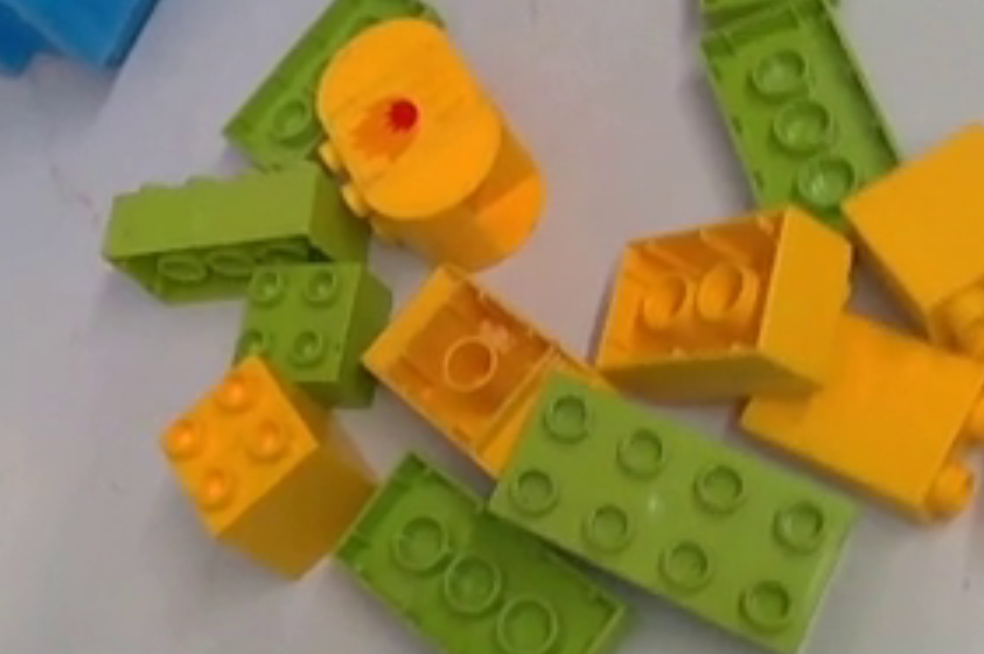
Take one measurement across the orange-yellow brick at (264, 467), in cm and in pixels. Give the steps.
True size ≈ 4.5 cm
Edge pixels: (202, 402), (334, 542)
Size in the image = √((334 - 202)² + (542 - 402)²) = 192 px
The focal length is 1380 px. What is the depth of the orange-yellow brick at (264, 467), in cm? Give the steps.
Distance from the camera = focal length · true size / size in the image = 1380 · 4.5 / 192 = 32.3 cm
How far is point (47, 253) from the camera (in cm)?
42.5
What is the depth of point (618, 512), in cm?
26.6
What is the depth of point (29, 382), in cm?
40.3
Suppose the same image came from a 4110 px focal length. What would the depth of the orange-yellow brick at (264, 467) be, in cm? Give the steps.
Distance from the camera = focal length · true size / size in the image = 4110 · 4.5 / 192 = 96.3 cm
